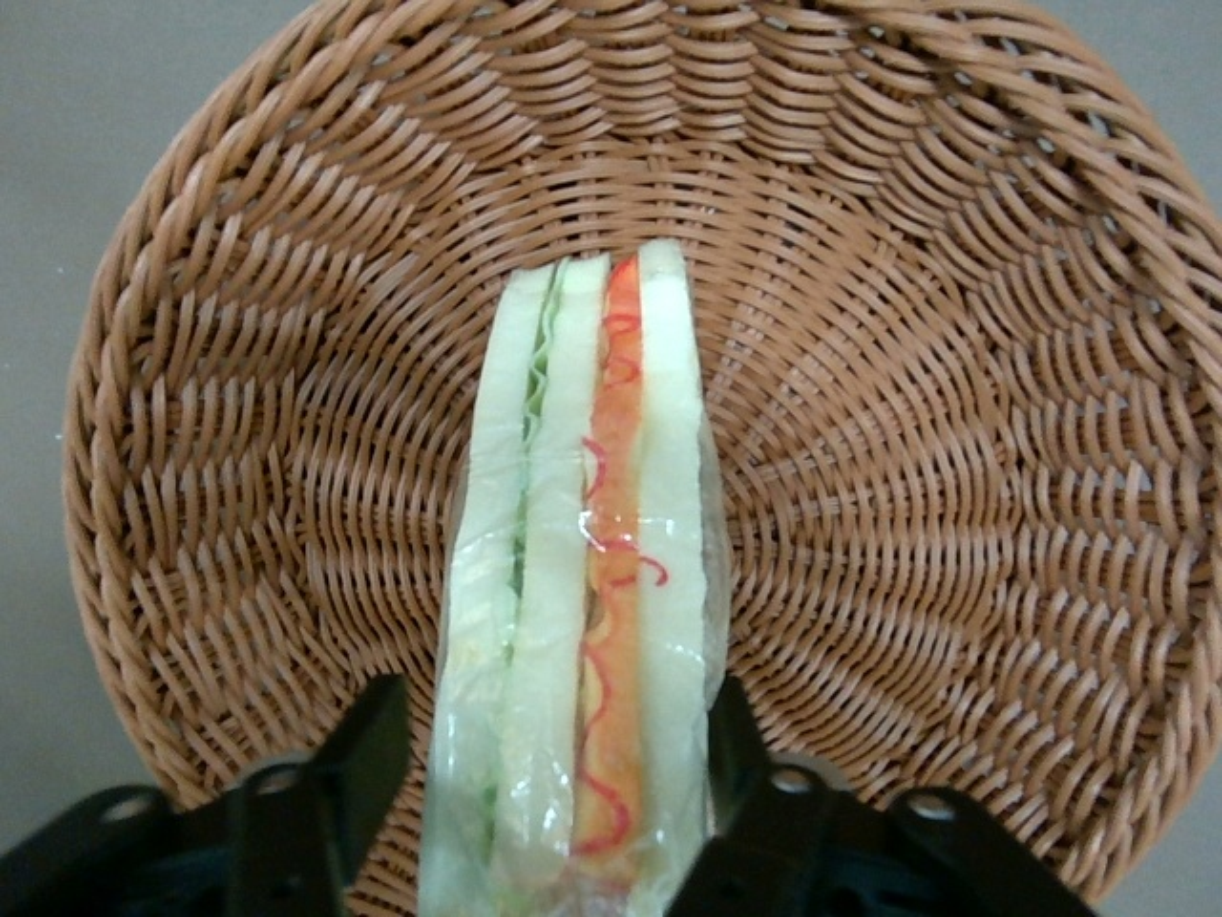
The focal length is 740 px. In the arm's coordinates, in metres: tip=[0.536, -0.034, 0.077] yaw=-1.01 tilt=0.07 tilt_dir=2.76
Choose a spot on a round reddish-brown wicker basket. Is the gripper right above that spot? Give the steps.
Round reddish-brown wicker basket: at (917, 384)
Where the gripper would land: (561, 705)
Offset right in the picture ≈ 0.093 m
Offset up in the picture ≈ 0.064 m
Picture right, in the arm's axes = (cos(yaw), sin(yaw)) = (cos(-1.01), sin(-1.01)) = (0.532, -0.847)
Picture up, in the arm's axes = (-sin(yaw), cos(yaw)) = (0.847, 0.532)
Move = offset right · picture right + offset up · picture up = 0.093 · (0.532, -0.847) + 0.064 · (0.847, 0.532) = (0.104, -0.045) m
Target = tip + move = (0.536, -0.034) + (0.104, -0.045) = (0.640, -0.079) m
Length of the move = √(0.104² + (-0.045)²) = 0.113 m
Lined up (within 0.02 m)? 0.113 ≥ 0.02, so no
